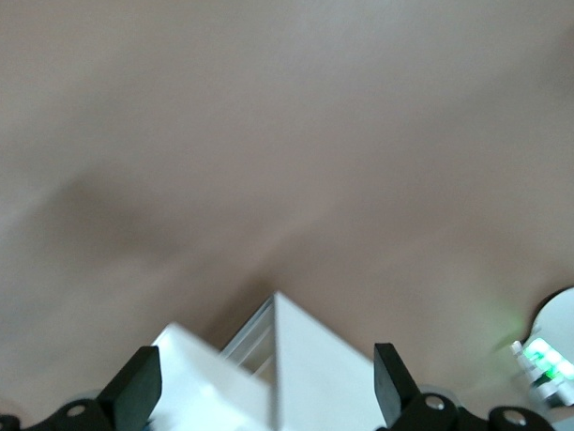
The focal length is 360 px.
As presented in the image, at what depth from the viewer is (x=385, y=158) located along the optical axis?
20.70 inches

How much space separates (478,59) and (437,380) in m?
0.525

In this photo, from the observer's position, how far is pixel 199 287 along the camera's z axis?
0.567 metres

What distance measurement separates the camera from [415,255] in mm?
568

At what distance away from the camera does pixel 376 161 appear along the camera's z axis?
52.7cm

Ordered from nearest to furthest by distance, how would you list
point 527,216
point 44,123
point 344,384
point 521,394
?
point 344,384 < point 44,123 < point 527,216 < point 521,394

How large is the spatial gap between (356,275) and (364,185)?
0.144 metres

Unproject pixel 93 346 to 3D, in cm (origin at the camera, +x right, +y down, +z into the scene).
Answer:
(-31.2, 21.2, 58.3)

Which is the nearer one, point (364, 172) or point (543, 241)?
point (364, 172)

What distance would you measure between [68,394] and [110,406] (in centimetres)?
63.0

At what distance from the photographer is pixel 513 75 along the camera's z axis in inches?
19.76

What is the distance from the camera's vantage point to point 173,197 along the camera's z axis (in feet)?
1.736

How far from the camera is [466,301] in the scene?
594 millimetres

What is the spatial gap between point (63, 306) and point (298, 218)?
1.283ft

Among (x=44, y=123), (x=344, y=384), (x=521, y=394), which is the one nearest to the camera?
(x=344, y=384)

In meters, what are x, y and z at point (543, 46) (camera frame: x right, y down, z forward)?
(0.354, -0.233, 0.493)

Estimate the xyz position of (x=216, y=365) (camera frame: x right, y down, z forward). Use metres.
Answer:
(-0.067, 0.142, 0.342)

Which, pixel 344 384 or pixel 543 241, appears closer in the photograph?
pixel 344 384

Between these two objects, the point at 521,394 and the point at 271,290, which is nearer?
the point at 271,290

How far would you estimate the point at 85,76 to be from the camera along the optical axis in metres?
0.482

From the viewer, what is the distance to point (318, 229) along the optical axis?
1.805ft

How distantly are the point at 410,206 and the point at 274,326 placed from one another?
0.267 m

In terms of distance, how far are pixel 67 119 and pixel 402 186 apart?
1.582ft
